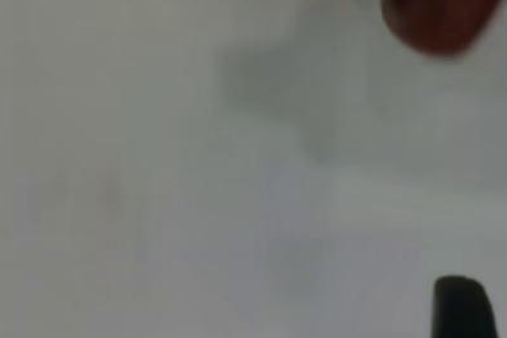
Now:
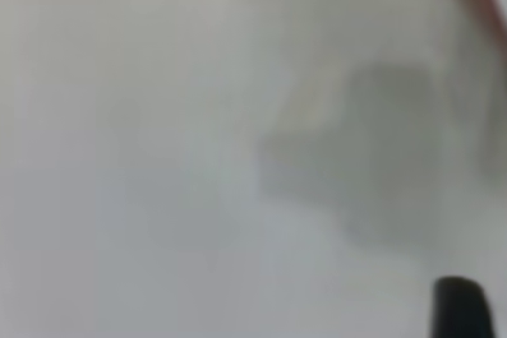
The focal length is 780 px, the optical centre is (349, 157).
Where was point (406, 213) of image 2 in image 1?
out of view
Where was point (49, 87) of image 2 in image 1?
out of view
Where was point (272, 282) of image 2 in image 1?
out of view
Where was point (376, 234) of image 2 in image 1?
out of view
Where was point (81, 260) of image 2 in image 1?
out of view
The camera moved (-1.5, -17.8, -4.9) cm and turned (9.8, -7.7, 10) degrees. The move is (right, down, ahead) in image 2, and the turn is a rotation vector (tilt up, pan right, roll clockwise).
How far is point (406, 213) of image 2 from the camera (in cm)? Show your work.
Same point in image 1: out of view, so can't triangulate
Depth ≈ 24.9 cm
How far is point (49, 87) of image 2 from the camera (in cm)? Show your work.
Same point in image 1: out of view, so can't triangulate
Depth ≈ 24.6 cm
